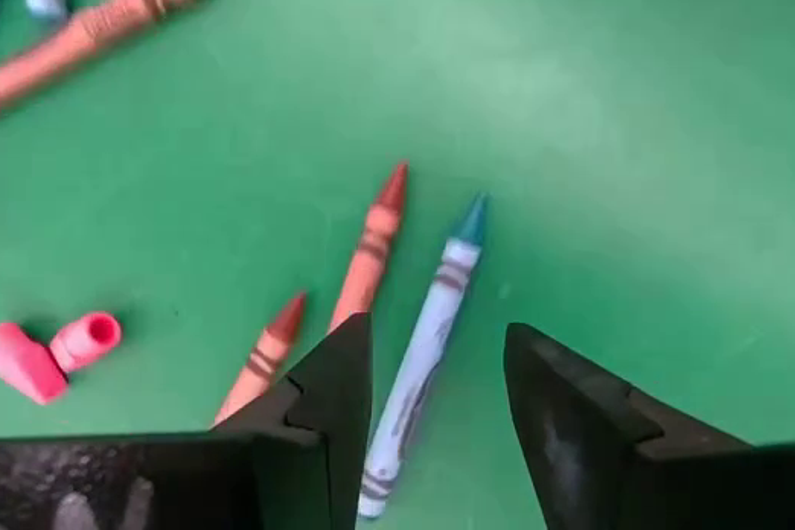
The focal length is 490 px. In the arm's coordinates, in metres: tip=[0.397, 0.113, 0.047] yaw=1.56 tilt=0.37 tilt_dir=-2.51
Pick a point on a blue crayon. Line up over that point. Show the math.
Blue crayon: at (422, 348)
Where the gripper would land: (460, 325)
Offset right in the picture ≈ -0.009 m
Offset up in the picture ≈ -0.006 m
Picture right, in the arm's axes = (cos(yaw), sin(yaw)) = (cos(1.56), sin(1.56)) = (0.011, 1.000)
Picture up, in the arm's axes = (-sin(yaw), cos(yaw)) = (-1.000, 0.011)
Move = offset right × picture right + offset up × picture up = -0.009 × (0.011, 1.000) + (-0.006) × (-1.000, 0.011) = (0.006, -0.009) m
Target = tip + move = (0.397, 0.113) + (0.006, -0.009) = (0.403, 0.104) m
Length of the move = √(0.006² + (-0.009)²) = 0.011 m
Lined up before the move (within 0.02 m)? 0.011 < 0.02, so yes
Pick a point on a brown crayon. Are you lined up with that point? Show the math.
Brown crayon: at (372, 249)
Where the gripper would land: (460, 325)
Offset right in the picture ≈ -0.022 m
Offset up in the picture ≈ 0.019 m
Picture right, in the arm's axes = (cos(yaw), sin(yaw)) = (cos(1.56), sin(1.56)) = (0.011, 1.000)
Picture up, in the arm's axes = (-sin(yaw), cos(yaw)) = (-1.000, 0.011)
Move = offset right × picture right + offset up × picture up = -0.022 × (0.011, 1.000) + 0.019 × (-1.000, 0.011) = (-0.019, -0.022) m
Target = tip + move = (0.397, 0.113) + (-0.019, -0.022) = (0.378, 0.091) m
Length of the move = √((-0.019)² + (-0.022)²) = 0.029 m
Lined up (within 0.02 m)? 0.029 ≥ 0.02, so no
